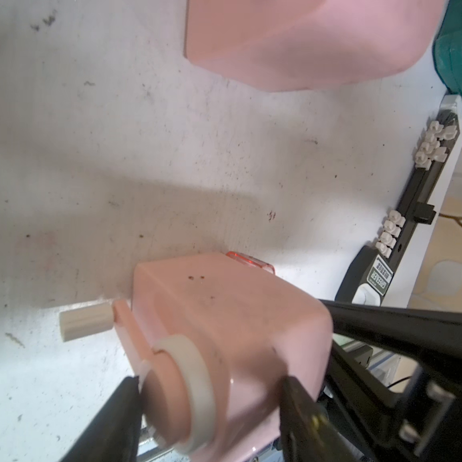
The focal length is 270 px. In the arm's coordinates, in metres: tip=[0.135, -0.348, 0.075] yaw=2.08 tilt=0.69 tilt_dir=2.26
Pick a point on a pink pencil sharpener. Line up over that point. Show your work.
Pink pencil sharpener: pixel (227, 333)
Going straight down, the gripper lands at: (210, 390)
Error right in the picture ~ 0.005 m
Error up in the picture ~ 0.021 m
Picture right, in the arm's axes = (cos(yaw), sin(yaw)) = (cos(2.08), sin(2.08)) = (-0.487, 0.873)
Picture up, in the arm's axes = (-sin(yaw), cos(yaw)) = (-0.873, -0.487)
Move = error right * picture right + error up * picture up = 0.005 * (-0.487, 0.873) + 0.021 * (-0.873, -0.487) = (-0.021, -0.006) m
Goal = tip + move = (0.135, -0.348) + (-0.021, -0.006) = (0.114, -0.354) m
Distance to move = sqrt((-0.021)**2 + (-0.006)**2) = 0.022 m
Lined up to begin with (within 0.02 m)? 0.022 >= 0.02, so no
